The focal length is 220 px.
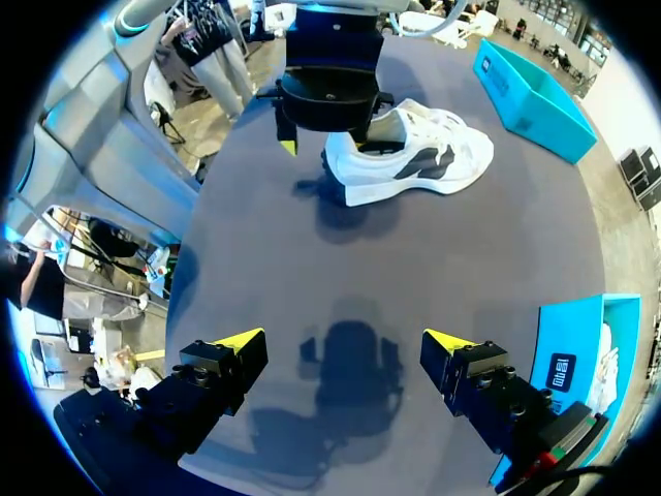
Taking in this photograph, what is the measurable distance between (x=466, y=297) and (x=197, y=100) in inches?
125.48

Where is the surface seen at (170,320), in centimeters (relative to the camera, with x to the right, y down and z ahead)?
(-31.0, 11.9, 28.2)

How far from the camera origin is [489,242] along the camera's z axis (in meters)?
0.286

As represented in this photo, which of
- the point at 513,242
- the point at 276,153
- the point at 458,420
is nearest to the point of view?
the point at 458,420

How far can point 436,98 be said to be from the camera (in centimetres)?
38.1

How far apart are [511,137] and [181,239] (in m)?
1.089

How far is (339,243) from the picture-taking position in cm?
30.1

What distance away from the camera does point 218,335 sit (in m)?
0.273

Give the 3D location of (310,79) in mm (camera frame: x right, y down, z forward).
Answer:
(-24, -120, 113)

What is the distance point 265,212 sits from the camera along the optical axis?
1.057 ft

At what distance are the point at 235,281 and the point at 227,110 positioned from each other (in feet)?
5.705

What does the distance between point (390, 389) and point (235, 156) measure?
0.480m

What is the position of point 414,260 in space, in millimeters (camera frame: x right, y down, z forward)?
(95, 9, 287)

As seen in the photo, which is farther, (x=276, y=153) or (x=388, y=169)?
(x=276, y=153)

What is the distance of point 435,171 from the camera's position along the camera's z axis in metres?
0.273

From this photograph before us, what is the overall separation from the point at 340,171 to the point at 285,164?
142 millimetres

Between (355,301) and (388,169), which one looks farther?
(355,301)

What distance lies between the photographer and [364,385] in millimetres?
247

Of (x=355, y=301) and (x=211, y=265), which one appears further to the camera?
(x=211, y=265)

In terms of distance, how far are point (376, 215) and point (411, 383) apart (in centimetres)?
24.2

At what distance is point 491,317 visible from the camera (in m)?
0.256

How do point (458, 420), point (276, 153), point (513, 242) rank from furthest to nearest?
point (276, 153)
point (513, 242)
point (458, 420)

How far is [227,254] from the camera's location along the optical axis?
0.308 m
